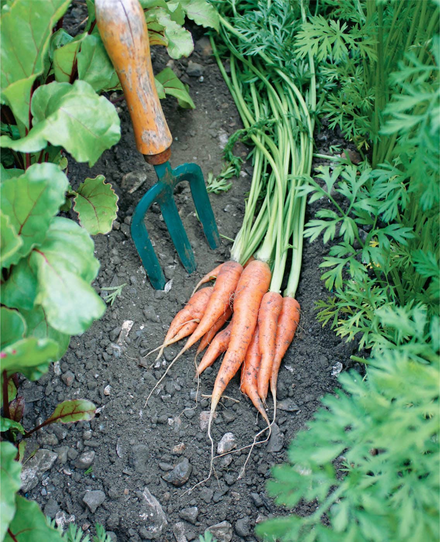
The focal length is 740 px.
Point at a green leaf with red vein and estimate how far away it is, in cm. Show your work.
Position in the image: (67, 277)
Opposite edges: (60, 216), (74, 334)
Apparent size = √((74 - 60)² + (334 - 216)²) = 119 px
Real size ≈ 8.8 cm
Depth = focal length × real size / apparent size = 740 × 8.8 / 119 = 54.7 cm
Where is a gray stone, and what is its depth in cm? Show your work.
Position in the image: (36, 468)
Opposite edges: (21, 490), (50, 450)
Apparent size = √((50 - 21)² + (490 - 450)²) = 49 px
Real size ≈ 4.3 cm
Depth = focal length × real size / apparent size = 740 × 4.3 / 49 = 64.9 cm
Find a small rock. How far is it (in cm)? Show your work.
Position in the image: (151, 517)
Opposite edges: (147, 487), (154, 539)
Apparent size = √((154 - 147)² + (539 - 487)²) = 52 px
Real size ≈ 4.5 cm
Depth = focal length × real size / apparent size = 740 × 4.5 / 52 = 64.0 cm
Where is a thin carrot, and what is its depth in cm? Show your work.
Position in the image: (241, 328)
Opposite edges: (212, 456), (261, 261)
Apparent size = √((261 - 212)² + (456 - 261)²) = 201 px
Real size ≈ 20.4 cm
Depth = focal length × real size / apparent size = 740 × 20.4 / 201 = 75.1 cm
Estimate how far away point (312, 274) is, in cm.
76.7
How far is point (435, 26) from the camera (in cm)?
62.3
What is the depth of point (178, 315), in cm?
76.1
